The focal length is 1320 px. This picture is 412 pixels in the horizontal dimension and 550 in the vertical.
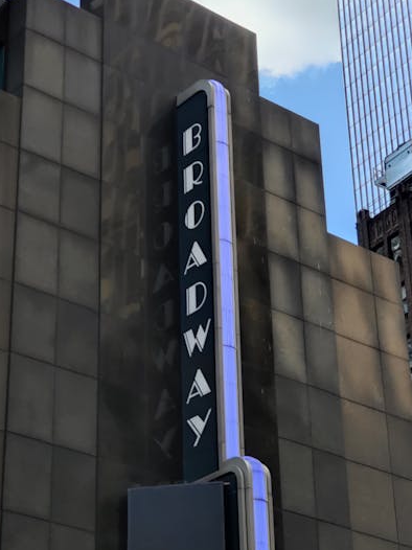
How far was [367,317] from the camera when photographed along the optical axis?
151 feet

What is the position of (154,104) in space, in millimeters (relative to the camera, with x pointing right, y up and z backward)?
(-1634, 5397, -41756)

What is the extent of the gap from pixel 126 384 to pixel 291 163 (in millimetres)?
12341

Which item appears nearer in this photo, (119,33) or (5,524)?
(5,524)

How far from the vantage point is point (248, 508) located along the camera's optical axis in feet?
111

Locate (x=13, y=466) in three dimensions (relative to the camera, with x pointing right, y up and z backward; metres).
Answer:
(-4.87, -4.85, -33.52)

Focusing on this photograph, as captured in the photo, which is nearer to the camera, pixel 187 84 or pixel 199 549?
pixel 199 549

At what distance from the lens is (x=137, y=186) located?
40191 mm

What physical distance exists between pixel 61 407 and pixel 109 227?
242 inches

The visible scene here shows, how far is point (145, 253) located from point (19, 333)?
5627 mm

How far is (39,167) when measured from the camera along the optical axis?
37872 mm

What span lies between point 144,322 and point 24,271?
4.15 meters

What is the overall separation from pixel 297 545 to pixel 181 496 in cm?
620

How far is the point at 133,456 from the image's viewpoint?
1429 inches

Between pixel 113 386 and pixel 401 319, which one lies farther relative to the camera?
pixel 401 319

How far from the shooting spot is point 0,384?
3425 centimetres

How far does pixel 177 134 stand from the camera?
41392mm

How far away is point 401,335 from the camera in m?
47.2

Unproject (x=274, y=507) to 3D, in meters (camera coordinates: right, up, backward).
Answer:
(2.02, -6.87, -39.20)

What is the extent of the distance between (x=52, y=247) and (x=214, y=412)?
21.2ft

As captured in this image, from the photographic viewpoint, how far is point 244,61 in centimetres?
4608
